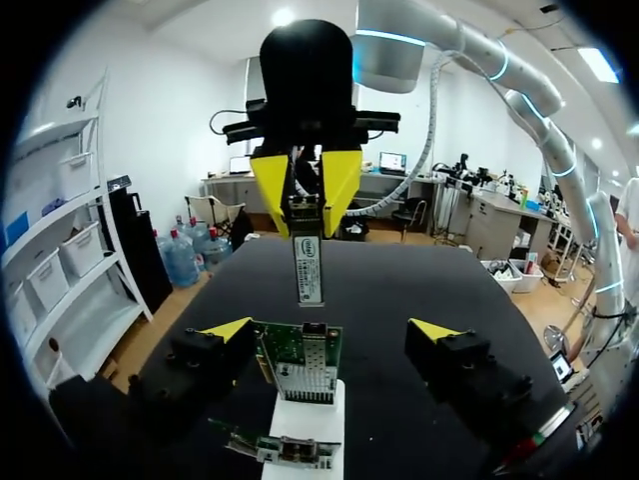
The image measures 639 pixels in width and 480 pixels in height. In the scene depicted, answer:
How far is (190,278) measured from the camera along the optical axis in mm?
1471

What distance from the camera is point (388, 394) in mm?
206

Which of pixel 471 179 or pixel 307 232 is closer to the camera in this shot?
pixel 307 232

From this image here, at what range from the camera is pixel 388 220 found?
2.732 meters

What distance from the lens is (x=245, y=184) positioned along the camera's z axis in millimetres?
2876

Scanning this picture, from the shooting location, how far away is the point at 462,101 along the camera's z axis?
2.023 metres

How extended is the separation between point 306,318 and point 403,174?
2370 mm

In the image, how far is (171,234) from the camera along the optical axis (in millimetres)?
1364

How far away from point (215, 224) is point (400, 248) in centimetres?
183.7

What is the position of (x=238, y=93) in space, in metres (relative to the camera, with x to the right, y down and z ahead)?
(-1.371, -2.265, 2.330)

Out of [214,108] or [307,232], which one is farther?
[214,108]

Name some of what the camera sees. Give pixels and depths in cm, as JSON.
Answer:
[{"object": "green network card", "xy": [298, 353], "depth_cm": 14.1}, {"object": "optical module", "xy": [310, 262], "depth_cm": 12.5}]

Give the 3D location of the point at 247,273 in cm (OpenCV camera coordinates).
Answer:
(-18.4, 6.5, 44.1)

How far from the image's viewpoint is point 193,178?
2009mm

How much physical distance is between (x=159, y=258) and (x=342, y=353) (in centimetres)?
165.5

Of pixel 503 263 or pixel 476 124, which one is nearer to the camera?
pixel 503 263

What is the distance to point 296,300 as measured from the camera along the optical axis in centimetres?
37.1

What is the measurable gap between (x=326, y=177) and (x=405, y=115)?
2.948m
